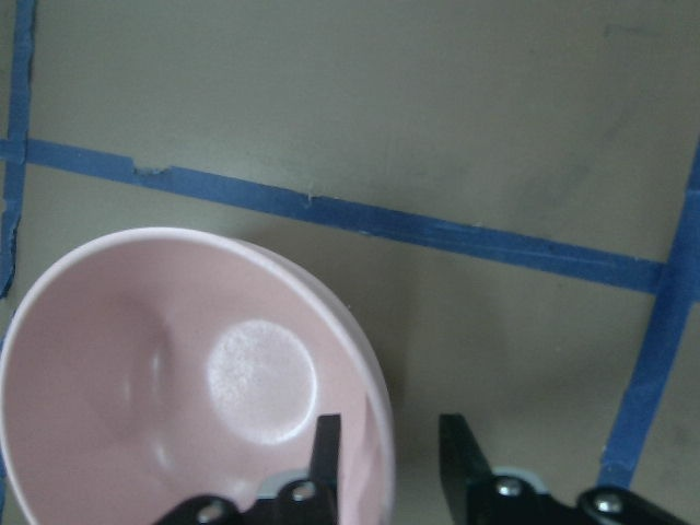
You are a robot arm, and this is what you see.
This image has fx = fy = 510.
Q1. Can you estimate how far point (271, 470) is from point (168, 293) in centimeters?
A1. 7.7

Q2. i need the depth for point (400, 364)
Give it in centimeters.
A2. 17.4

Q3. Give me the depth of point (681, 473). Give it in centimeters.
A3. 15.7

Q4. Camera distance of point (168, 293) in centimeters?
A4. 17.9

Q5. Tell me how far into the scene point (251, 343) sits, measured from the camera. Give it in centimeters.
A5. 18.6

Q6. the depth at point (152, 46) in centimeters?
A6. 18.1

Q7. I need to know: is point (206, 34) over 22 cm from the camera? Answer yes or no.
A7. no

